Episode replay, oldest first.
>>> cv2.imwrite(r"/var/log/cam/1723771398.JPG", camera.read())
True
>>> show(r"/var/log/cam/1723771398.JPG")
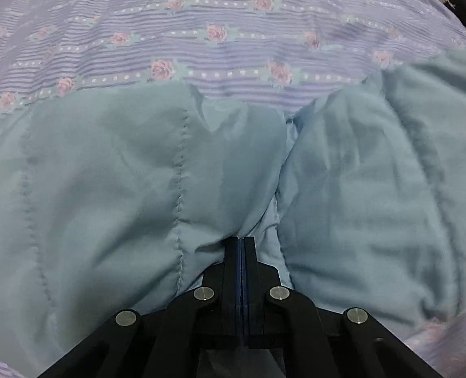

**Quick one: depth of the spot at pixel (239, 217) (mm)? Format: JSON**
{"value_mm": 109}

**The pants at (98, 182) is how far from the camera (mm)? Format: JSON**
{"value_mm": 82}

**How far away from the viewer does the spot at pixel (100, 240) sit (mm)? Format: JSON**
{"value_mm": 79}

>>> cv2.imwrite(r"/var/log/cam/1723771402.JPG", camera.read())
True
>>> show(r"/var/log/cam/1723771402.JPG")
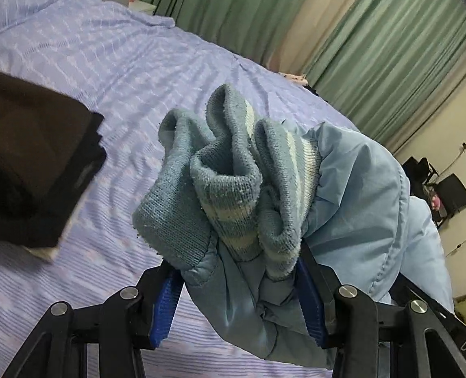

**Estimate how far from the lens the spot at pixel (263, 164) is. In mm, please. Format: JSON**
{"value_mm": 88}

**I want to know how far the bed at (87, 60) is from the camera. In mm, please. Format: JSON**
{"value_mm": 556}

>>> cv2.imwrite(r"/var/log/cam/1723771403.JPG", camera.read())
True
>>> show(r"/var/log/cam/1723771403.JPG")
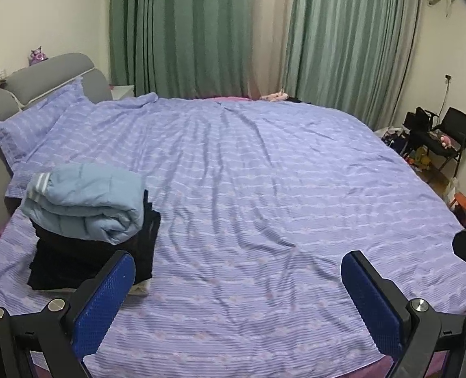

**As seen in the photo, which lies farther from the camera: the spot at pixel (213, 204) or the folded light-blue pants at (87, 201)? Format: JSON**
{"value": "spot at pixel (213, 204)"}

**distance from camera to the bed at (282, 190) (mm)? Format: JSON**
{"value_mm": 852}

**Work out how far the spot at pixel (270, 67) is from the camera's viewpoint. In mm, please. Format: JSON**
{"value_mm": 2275}

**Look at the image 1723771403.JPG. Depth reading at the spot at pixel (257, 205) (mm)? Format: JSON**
{"value_mm": 789}

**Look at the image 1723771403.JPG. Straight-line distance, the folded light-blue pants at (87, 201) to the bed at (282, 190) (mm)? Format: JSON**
{"value_mm": 625}

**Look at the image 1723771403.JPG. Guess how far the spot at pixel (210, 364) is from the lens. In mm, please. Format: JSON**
{"value_mm": 403}

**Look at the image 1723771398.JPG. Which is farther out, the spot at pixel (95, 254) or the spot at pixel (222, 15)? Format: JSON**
{"value": "spot at pixel (222, 15)"}

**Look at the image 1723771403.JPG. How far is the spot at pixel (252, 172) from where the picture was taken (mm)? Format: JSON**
{"value_mm": 920}

